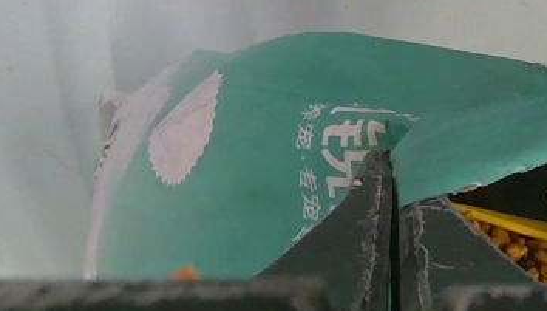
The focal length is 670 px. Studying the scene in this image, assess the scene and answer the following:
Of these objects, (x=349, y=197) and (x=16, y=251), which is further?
(x=16, y=251)

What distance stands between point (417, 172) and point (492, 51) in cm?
36.0

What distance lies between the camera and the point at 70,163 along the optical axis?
1.683ft

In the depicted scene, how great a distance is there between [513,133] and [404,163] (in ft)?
0.080

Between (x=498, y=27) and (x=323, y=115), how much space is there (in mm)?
319

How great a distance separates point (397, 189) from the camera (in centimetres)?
11.9

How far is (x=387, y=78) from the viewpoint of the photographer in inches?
7.17

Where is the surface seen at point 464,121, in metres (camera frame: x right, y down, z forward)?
(0.042, -0.007, 0.142)

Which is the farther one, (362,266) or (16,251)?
(16,251)

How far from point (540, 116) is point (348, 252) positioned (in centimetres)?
6.8

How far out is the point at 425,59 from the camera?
0.178 meters

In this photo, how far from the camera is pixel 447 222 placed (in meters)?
0.100

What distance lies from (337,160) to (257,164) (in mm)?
30

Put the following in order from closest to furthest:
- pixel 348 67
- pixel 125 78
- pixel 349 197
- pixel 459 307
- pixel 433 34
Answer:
1. pixel 459 307
2. pixel 349 197
3. pixel 348 67
4. pixel 433 34
5. pixel 125 78

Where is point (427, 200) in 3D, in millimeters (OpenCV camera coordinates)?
(26, 8, 112)

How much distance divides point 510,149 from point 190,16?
0.399 meters

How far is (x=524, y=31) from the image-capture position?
0.450 meters

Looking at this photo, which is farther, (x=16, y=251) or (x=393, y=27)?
(x=16, y=251)

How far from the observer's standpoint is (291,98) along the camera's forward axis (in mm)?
196

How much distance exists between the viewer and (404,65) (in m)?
0.181

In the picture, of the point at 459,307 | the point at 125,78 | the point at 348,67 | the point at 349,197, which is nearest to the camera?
the point at 459,307

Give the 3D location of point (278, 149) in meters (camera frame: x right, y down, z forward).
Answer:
(0.002, -0.002, 0.191)

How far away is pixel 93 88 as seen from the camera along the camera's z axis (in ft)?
1.683
